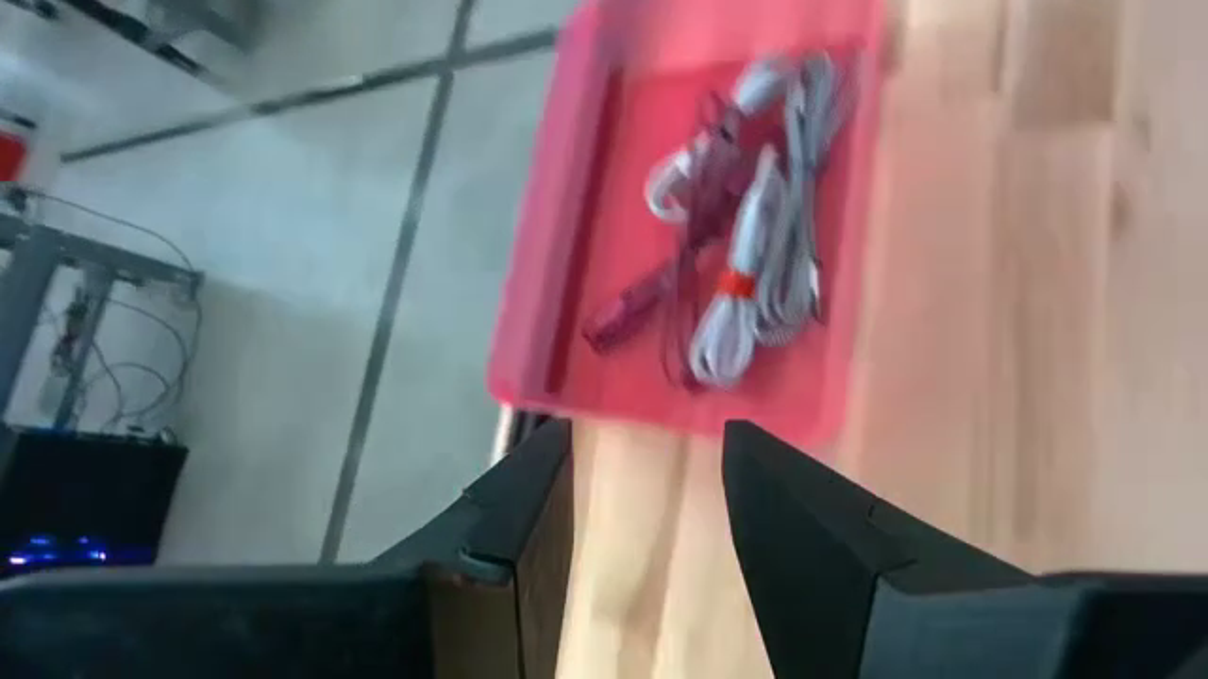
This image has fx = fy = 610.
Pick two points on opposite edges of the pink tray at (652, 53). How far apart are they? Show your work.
Real span ≈ 19.0 cm
Opposite edges: (531, 182), (862, 226)
Span in the image = sqrt((862 - 531)^2 + (226 - 182)^2) = 334 px
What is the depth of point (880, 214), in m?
0.31
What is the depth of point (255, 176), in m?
2.44
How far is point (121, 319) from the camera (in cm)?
255.7
